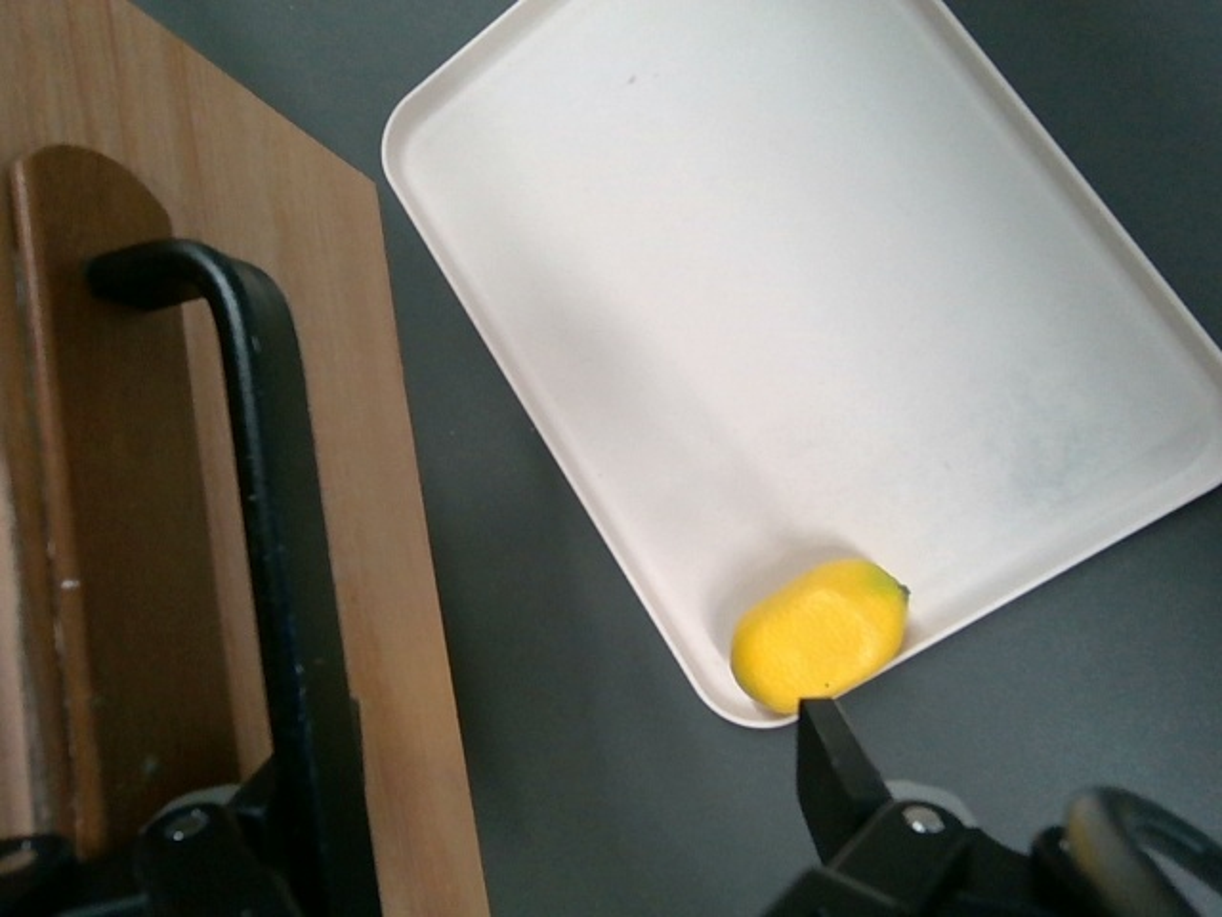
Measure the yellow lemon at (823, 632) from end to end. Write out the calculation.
Physical size ≈ 8.2 cm
Endpoints: (740, 685), (900, 584)
Apparent size = √((900 − 740)² + (685 − 584)²) = 189 px
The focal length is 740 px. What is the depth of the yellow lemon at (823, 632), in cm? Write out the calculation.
Depth = focal length × physical size / apparent size = 740 × 8.2 / 189 = 32.1 cm
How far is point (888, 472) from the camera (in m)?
0.346
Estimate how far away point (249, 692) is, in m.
0.147
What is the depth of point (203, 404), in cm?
15.3
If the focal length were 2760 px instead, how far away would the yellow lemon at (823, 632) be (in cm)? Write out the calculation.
Depth = focal length × physical size / apparent size = 2760 × 8.2 / 189 = 119.7 cm
